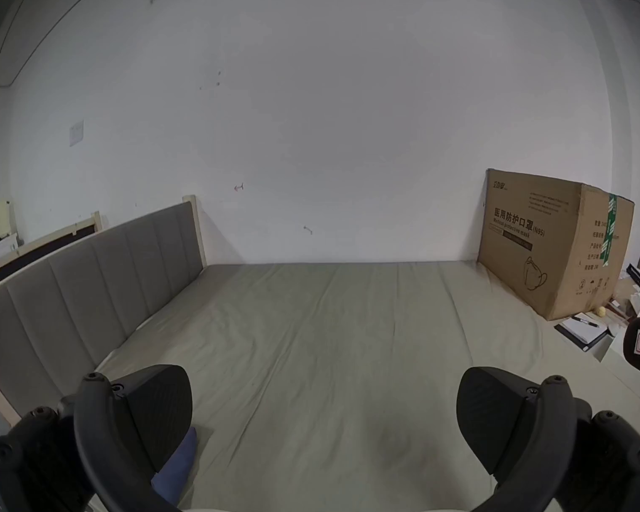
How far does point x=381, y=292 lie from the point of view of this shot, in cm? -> 88.3 centimetres.
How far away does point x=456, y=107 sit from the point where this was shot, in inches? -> 34.1 inches.
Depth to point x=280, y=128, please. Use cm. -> 98.3 centimetres.
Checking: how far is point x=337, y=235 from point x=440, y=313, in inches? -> 23.9 inches.
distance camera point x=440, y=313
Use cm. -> 71.8 centimetres.
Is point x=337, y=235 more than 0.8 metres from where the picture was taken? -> Yes.
